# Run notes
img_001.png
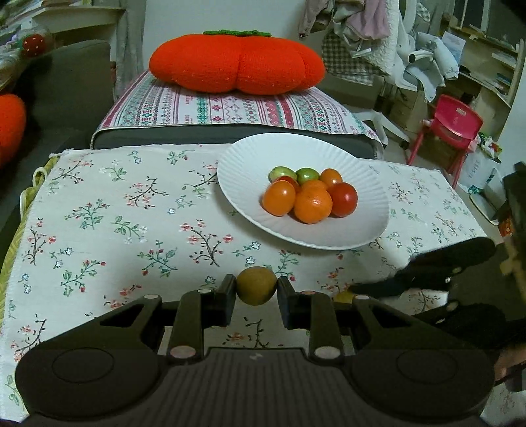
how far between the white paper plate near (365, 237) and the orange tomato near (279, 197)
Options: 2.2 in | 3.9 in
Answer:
3.9 in
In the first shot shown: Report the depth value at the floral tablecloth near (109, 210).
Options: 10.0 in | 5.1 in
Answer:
10.0 in
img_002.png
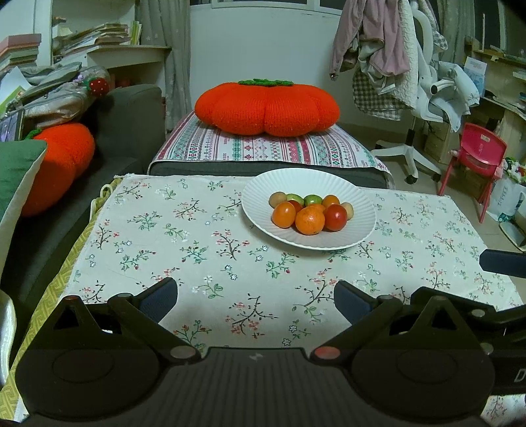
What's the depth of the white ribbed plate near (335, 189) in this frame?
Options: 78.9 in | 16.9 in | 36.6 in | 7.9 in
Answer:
16.9 in
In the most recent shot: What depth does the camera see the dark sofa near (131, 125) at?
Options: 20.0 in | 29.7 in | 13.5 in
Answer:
20.0 in
